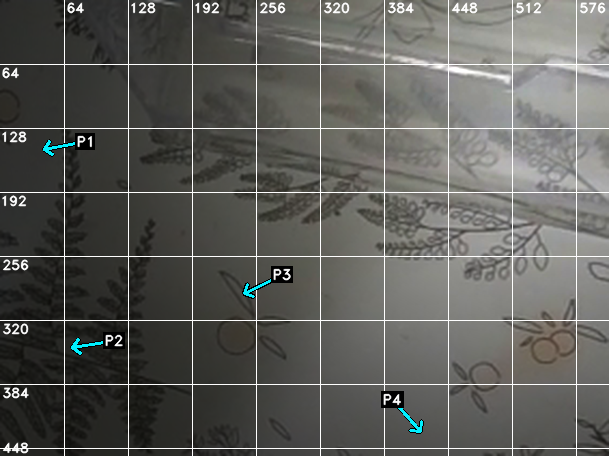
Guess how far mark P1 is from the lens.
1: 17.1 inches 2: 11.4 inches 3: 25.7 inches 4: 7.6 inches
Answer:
4
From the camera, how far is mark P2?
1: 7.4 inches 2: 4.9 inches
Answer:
1
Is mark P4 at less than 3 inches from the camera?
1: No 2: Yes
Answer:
1
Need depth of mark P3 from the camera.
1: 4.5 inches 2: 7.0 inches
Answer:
2
